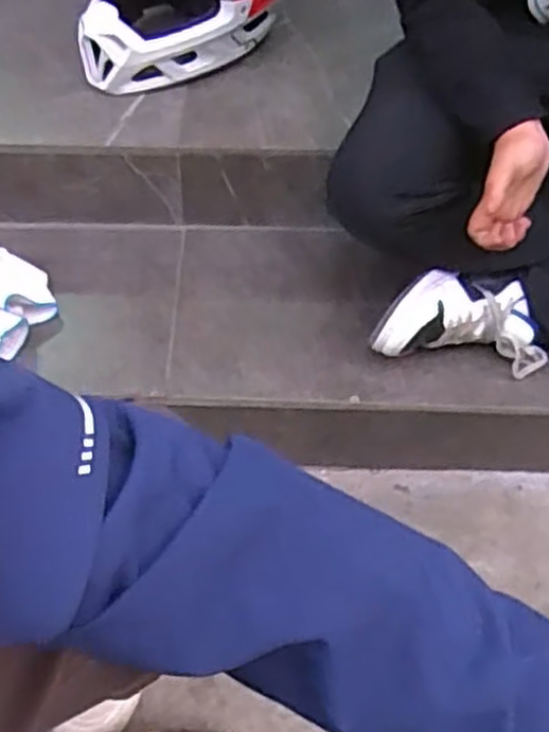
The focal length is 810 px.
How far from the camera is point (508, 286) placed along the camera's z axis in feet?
3.231

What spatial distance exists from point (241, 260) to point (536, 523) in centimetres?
51.3

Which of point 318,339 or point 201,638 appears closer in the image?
point 201,638

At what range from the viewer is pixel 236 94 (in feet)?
3.730

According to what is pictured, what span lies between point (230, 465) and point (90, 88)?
2.950ft

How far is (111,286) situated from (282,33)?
0.465m

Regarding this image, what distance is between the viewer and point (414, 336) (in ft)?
3.066

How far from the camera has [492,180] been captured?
782 millimetres

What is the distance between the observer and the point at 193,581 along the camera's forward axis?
0.333 metres

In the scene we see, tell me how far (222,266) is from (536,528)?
1.746 feet

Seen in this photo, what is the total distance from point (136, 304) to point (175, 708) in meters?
0.502

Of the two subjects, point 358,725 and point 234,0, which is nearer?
point 358,725

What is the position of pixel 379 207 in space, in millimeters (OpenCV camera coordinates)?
(110, -169, 864)

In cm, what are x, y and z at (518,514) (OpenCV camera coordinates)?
(30.5, 18.6, 105.7)

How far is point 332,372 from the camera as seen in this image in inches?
39.23

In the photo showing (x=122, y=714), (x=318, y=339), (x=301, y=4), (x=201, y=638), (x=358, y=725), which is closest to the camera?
(x=201, y=638)

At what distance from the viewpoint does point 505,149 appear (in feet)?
2.597

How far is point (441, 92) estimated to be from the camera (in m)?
0.879

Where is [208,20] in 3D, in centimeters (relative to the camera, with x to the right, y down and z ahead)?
(-9.0, -46.3, 106.9)

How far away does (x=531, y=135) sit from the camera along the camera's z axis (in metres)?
0.802

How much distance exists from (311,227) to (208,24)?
30.3 cm

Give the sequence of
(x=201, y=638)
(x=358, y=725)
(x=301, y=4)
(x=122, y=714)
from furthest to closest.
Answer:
(x=301, y=4), (x=122, y=714), (x=358, y=725), (x=201, y=638)

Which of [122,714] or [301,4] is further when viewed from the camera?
[301,4]
